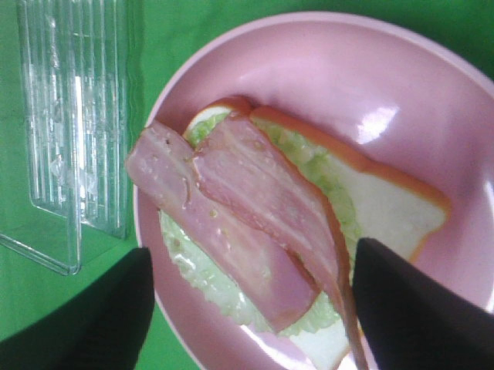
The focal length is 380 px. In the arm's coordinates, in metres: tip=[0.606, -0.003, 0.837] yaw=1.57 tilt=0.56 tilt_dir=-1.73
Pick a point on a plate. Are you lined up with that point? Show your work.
Plate: pixel (376, 85)
Spot straight below the gripper: (337, 192)
Error right in the picture: about 0.014 m
Error up in the picture: about 0.053 m
Picture right, in the arm's axes = (cos(yaw), sin(yaw)) = (cos(1.57), sin(1.57)) = (0.001, 1.000)
Picture up, in the arm's axes = (-sin(yaw), cos(yaw)) = (-1.000, 0.001)
Move = error right * picture right + error up * picture up = 0.014 * (0.001, 1.000) + 0.053 * (-1.000, 0.001) = (-0.053, 0.014) m
Goal = tip + move = (0.606, -0.003) + (-0.053, 0.014) = (0.553, 0.011) m
Distance to move = sqrt((-0.053)^2 + 0.014^2) = 0.055 m
Lined up (within 0.02 m)? 0.055 >= 0.02, so no
